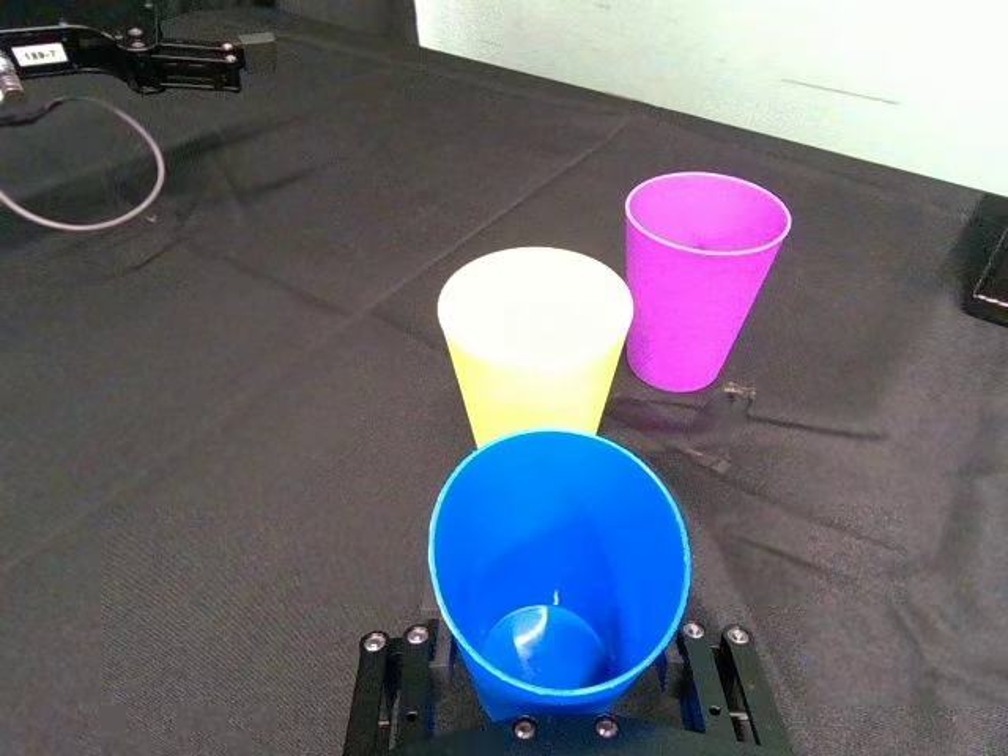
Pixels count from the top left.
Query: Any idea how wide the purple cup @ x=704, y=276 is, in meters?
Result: 0.056 meters
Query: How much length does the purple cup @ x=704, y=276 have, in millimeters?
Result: 93 millimeters
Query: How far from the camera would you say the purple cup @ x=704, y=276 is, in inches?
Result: 9.1 inches
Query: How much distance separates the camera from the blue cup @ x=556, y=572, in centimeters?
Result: 18.7 centimeters
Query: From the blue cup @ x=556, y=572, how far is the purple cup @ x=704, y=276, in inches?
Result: 4.8 inches
